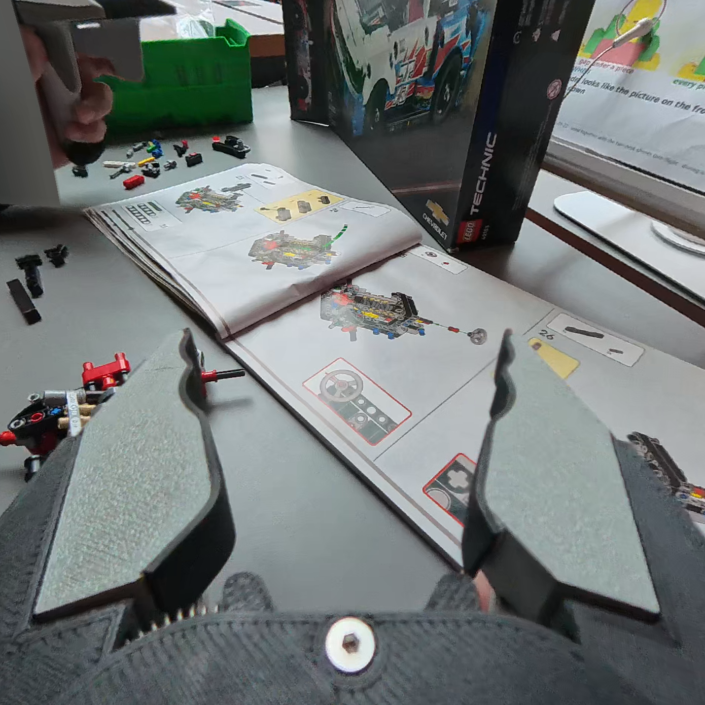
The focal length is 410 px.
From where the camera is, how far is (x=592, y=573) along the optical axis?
0.201 ft

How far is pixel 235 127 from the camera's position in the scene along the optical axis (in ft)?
1.995

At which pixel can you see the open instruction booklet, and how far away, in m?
(283,256), 0.320 m

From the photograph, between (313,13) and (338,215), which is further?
(313,13)

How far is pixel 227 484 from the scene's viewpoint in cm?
19.4

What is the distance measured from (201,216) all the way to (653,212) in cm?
36.2

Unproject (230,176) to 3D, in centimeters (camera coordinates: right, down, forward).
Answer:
(-14.0, -19.7, 46.6)

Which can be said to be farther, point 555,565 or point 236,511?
point 236,511

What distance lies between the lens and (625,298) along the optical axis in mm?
307

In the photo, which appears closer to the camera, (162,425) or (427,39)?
(162,425)

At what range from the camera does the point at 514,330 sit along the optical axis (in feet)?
0.896

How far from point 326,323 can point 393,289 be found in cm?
6.3

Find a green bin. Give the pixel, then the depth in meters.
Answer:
(188, 82), 0.560 meters

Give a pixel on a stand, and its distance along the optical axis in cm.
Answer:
(704, 35), 27.1 cm

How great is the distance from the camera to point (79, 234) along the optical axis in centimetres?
37.1

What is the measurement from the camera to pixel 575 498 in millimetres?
73

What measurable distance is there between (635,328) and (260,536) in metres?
0.274

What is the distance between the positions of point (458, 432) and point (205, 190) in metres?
0.375

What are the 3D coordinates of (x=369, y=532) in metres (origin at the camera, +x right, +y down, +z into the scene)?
(0.007, 0.080, 0.179)

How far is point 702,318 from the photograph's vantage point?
0.292m
